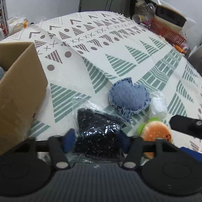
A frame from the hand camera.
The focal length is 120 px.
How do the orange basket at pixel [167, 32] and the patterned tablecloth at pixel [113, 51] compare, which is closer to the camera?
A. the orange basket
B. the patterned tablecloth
B.
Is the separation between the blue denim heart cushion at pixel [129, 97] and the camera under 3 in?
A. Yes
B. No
B.
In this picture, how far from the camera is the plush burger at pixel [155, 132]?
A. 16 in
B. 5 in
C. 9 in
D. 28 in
B.
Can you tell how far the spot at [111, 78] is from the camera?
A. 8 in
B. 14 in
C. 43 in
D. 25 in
A.
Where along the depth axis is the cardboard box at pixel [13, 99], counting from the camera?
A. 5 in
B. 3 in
B.
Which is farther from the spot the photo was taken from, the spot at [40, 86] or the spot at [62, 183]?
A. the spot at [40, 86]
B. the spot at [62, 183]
A.
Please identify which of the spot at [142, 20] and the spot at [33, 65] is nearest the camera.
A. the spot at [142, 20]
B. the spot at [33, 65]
B.
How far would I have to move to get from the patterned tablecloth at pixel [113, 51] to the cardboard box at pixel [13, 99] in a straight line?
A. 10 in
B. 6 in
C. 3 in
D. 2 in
A.
